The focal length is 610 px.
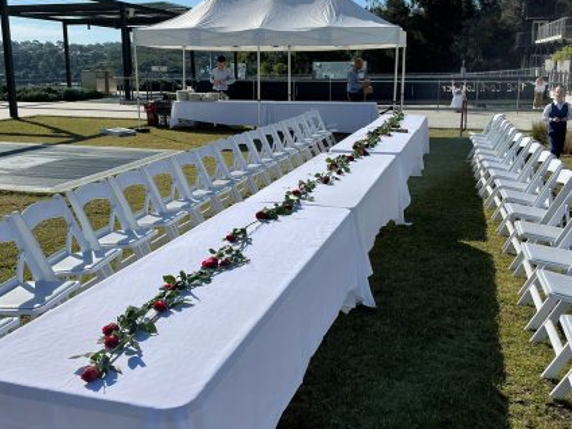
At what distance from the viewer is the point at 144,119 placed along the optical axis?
17.6 m

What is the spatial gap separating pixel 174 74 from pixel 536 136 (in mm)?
22887

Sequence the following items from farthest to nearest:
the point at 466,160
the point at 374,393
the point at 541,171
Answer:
the point at 466,160 → the point at 541,171 → the point at 374,393

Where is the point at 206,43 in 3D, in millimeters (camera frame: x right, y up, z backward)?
(-1636, 3521, -12413)

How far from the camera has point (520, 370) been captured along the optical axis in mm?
3601

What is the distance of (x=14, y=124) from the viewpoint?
16522 millimetres

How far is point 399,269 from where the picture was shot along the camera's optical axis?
5.19 metres

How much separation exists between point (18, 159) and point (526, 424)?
386 inches

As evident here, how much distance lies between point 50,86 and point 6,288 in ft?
90.3

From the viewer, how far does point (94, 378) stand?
1.99 meters

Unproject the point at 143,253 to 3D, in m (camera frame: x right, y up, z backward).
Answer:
(-1.10, -0.30, -4.67)

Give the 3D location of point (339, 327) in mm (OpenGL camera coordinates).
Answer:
(361, -760, -4123)

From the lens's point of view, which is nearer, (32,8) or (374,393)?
(374,393)

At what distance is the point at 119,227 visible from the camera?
20.0 ft

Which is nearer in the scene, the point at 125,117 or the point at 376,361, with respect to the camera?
the point at 376,361

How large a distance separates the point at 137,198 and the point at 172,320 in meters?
5.25

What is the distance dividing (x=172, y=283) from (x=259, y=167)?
15.9ft

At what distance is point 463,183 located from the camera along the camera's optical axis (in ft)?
28.7

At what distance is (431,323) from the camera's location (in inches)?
165

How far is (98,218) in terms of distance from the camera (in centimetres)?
662

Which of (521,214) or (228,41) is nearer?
(521,214)

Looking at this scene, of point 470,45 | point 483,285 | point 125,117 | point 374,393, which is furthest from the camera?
point 470,45

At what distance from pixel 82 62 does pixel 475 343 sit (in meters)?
35.1
